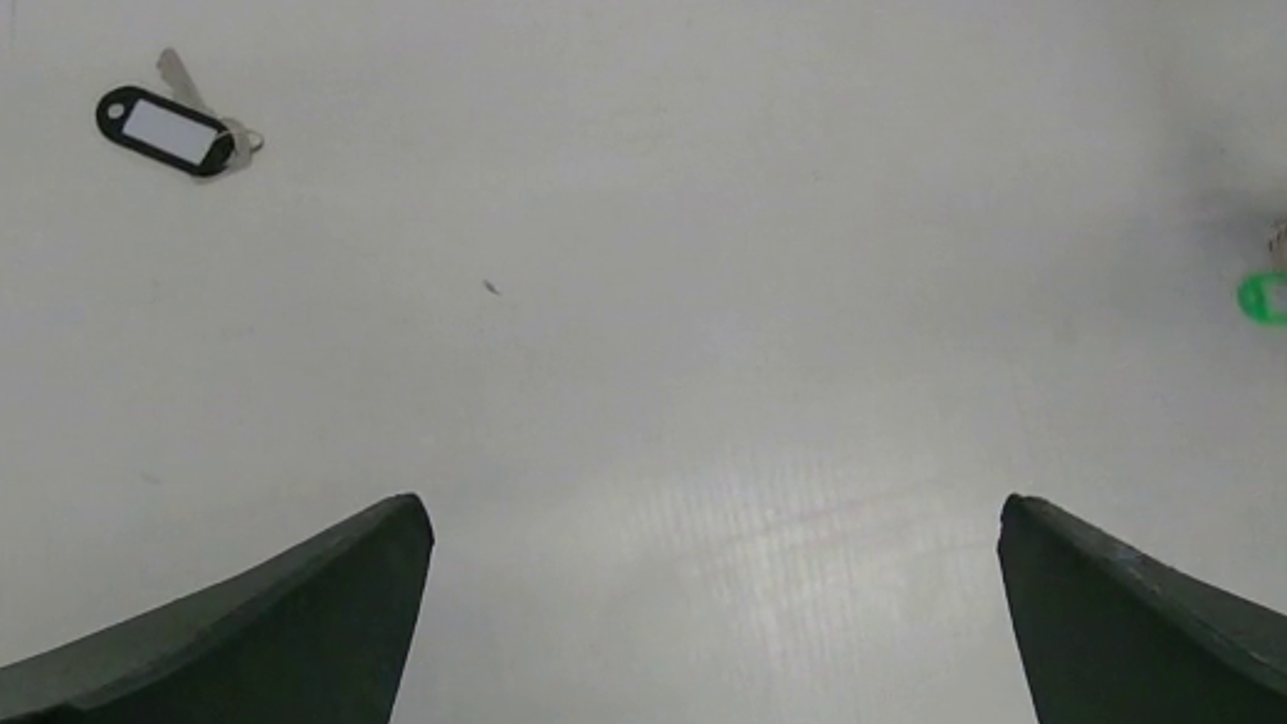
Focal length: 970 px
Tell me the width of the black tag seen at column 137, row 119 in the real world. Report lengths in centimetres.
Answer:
2.2 cm.
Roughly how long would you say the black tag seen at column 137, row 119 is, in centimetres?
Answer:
4.9 cm.
